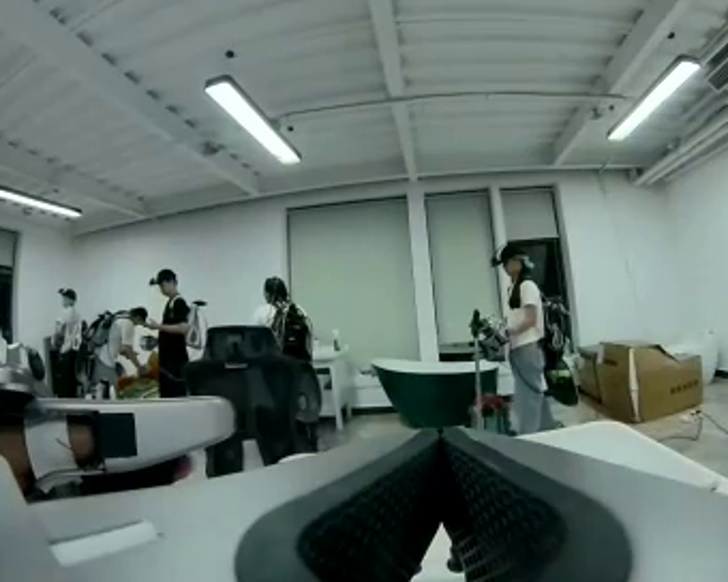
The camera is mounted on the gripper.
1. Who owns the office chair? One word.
Unknown
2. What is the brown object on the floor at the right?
It is a large cardboard box.
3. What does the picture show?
Several people wearing headgear and backpacks are standing in a white room with a freestanding bathtub, a black office chair and a cardboard box, seen past dark gripper jaws.
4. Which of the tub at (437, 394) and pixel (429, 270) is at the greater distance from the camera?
Pixel (429, 270)
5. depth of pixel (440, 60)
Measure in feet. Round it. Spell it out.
Six feet
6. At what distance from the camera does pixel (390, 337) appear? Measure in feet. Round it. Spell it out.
Twelve feet
